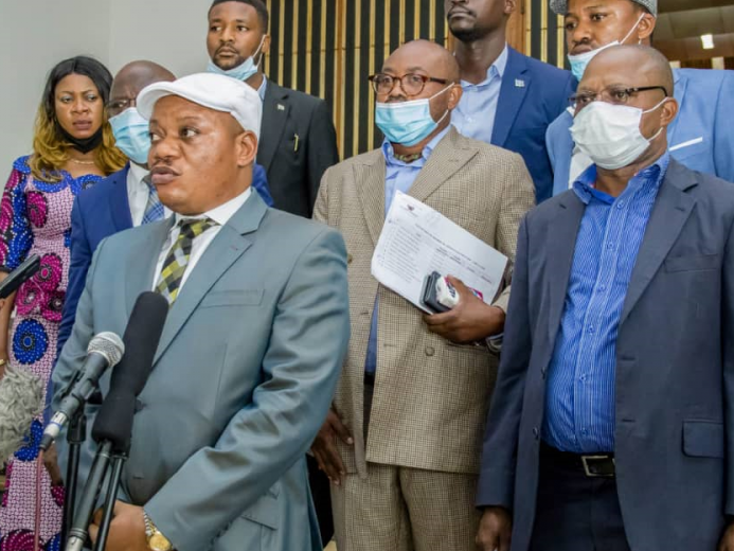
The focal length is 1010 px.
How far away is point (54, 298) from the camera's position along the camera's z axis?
3.37 m

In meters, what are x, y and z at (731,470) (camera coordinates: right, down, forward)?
(0.73, 0.39, 2.03)

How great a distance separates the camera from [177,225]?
7.56 ft

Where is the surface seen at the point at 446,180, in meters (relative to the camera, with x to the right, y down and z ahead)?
(0.23, -0.27, 2.86)

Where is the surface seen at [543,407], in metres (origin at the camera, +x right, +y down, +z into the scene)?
(0.39, 0.29, 2.24)

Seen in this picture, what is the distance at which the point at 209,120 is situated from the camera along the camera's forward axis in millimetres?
2240

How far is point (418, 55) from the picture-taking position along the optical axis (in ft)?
10.00

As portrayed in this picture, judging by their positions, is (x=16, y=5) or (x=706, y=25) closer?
(x=16, y=5)

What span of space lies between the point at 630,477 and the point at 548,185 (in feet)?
4.44

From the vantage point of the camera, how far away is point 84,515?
143 centimetres

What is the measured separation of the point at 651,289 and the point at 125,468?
116 centimetres

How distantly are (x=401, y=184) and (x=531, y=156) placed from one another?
0.55m

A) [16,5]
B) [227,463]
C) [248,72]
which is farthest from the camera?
[16,5]

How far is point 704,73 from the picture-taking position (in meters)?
2.72

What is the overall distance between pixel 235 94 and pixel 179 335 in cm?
57

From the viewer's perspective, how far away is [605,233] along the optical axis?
2.32 metres

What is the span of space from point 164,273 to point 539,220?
912 mm

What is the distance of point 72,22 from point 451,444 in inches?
215

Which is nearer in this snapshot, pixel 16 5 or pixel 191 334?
pixel 191 334

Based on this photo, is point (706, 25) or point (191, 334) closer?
point (191, 334)

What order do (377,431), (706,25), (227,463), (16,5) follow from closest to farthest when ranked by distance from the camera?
(227,463)
(377,431)
(16,5)
(706,25)

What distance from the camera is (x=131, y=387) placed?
158 cm

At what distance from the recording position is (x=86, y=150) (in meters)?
3.63
